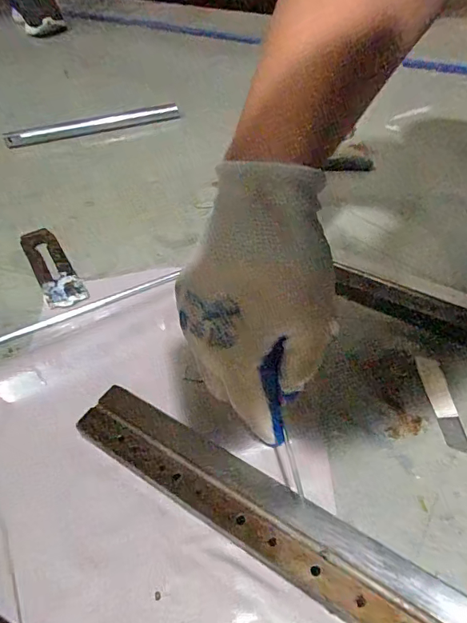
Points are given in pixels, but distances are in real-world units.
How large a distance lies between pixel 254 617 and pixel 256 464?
0.11m

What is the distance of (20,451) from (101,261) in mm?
261

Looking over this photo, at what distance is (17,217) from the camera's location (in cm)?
63.4

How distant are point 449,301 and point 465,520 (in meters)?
0.22

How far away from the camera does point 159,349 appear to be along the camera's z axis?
456 mm

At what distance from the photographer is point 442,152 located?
676 millimetres

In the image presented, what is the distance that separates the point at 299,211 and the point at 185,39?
44.77 inches

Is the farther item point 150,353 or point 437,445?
point 150,353

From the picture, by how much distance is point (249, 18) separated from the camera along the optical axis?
1205 mm

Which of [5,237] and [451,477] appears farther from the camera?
[5,237]

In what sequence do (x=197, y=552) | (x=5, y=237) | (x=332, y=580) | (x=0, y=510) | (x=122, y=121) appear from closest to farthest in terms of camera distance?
(x=332, y=580)
(x=197, y=552)
(x=0, y=510)
(x=5, y=237)
(x=122, y=121)

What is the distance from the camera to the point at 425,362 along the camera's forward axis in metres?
0.42

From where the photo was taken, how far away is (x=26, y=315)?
20.13 inches

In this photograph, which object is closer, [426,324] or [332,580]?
[332,580]

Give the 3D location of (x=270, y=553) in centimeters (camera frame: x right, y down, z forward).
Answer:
(2.6, 16.8, 30.9)

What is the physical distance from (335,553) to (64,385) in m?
0.27

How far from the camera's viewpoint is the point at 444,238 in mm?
559

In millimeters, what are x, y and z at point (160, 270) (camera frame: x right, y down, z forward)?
(-88, -49, 542)

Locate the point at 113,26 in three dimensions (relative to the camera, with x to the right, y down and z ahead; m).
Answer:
(-0.329, -0.778, 1.247)

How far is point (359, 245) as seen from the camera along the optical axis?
21.11 inches

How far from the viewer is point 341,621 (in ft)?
0.97

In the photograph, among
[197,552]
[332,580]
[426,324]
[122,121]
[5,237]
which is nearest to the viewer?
[332,580]

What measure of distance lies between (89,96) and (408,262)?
0.99 meters
